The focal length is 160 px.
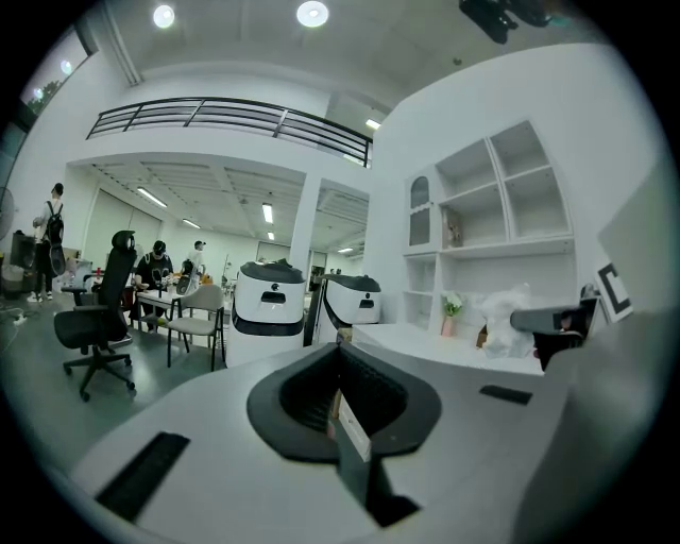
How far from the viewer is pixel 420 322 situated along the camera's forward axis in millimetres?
1119

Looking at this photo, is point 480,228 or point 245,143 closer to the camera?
point 480,228

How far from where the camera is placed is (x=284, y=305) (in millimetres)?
1081

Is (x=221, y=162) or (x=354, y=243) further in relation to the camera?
(x=354, y=243)

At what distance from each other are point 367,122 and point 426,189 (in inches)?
141.26

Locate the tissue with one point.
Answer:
(504,317)

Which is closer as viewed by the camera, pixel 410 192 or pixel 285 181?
pixel 410 192

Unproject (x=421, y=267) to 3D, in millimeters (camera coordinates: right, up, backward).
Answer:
(644, 10, -1170)

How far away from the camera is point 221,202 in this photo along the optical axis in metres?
3.136

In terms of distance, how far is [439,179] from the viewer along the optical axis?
92.2 cm

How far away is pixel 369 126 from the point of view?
120.55 inches

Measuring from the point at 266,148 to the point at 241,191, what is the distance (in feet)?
5.053

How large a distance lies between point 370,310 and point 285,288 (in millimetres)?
769

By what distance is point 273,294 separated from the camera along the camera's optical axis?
105.2cm

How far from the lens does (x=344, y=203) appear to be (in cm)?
312.4

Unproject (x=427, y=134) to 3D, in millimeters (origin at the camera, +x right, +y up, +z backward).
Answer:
(911, 1380, -1228)

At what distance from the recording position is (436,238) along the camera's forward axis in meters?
0.876

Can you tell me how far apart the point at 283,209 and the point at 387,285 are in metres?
3.109
